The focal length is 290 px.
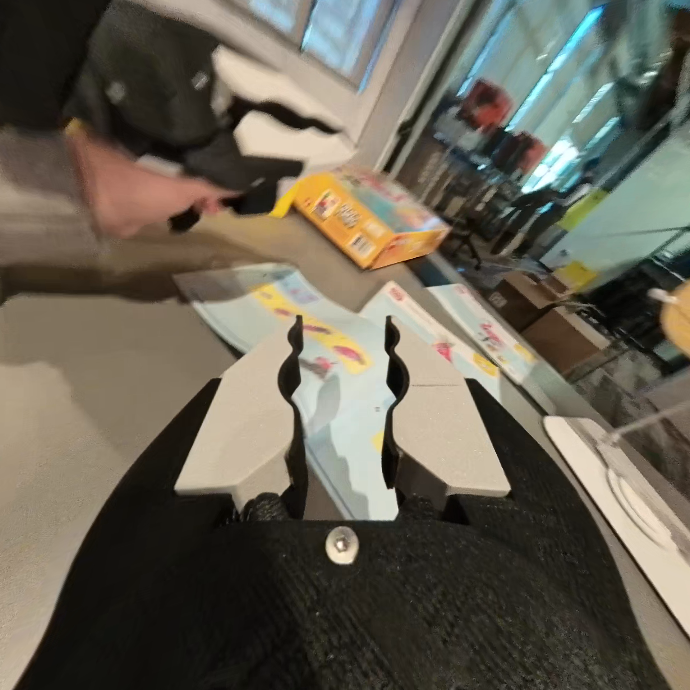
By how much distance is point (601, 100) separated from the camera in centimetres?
458.2

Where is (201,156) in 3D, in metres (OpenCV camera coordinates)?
(-0.071, -0.092, 0.142)

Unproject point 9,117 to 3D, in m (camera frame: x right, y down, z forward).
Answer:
(-0.133, -0.090, 0.114)

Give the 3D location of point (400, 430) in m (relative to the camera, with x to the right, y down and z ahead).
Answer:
(0.015, 0.023, 0.076)

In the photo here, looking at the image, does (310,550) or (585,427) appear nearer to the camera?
(310,550)

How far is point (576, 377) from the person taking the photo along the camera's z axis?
2489 mm

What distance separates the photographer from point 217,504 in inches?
2.37

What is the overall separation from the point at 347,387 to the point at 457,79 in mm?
4591

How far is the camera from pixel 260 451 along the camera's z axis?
0.071 meters

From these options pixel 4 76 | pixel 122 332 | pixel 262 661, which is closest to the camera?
pixel 262 661

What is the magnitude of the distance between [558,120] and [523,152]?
163.5 centimetres

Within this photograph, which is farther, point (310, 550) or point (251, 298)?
point (251, 298)

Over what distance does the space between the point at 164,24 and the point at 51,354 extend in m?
0.178

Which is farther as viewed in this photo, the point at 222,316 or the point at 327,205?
the point at 327,205

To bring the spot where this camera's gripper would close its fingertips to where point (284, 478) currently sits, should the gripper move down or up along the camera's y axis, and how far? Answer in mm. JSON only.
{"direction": "down", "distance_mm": 47}

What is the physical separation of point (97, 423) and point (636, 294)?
593.6 centimetres

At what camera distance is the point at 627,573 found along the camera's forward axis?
0.260 metres

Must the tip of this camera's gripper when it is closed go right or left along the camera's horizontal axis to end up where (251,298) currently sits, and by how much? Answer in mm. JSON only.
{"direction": "left", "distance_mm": 85}

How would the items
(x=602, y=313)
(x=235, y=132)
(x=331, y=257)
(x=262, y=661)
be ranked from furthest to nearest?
(x=602, y=313), (x=331, y=257), (x=235, y=132), (x=262, y=661)

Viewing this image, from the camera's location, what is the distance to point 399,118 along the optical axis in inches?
112.11

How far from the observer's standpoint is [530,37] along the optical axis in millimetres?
3452

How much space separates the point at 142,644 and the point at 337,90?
12.023 feet

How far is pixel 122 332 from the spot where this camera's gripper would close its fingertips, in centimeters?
14.8

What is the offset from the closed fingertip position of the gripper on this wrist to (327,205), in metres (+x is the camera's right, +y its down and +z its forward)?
(-0.023, -0.182, 0.251)

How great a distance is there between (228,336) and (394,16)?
3.720 m

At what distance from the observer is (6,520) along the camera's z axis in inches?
4.56

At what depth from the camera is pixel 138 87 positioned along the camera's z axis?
0.412 ft
